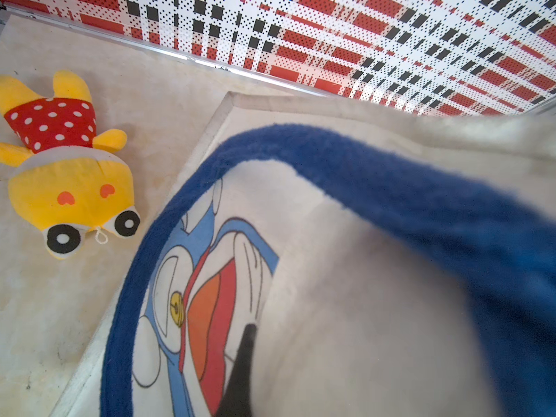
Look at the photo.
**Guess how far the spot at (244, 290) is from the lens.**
Close to 10.6 centimetres.

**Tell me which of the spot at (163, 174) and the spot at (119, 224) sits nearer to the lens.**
The spot at (119, 224) is closer to the camera.

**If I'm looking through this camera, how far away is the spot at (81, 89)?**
28.2 centimetres from the camera.

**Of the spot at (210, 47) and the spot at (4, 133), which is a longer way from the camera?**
The spot at (210, 47) lies farther out.

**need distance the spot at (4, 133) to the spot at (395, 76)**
Roughly 74.0 centimetres.

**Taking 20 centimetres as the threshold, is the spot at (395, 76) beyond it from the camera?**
Yes.

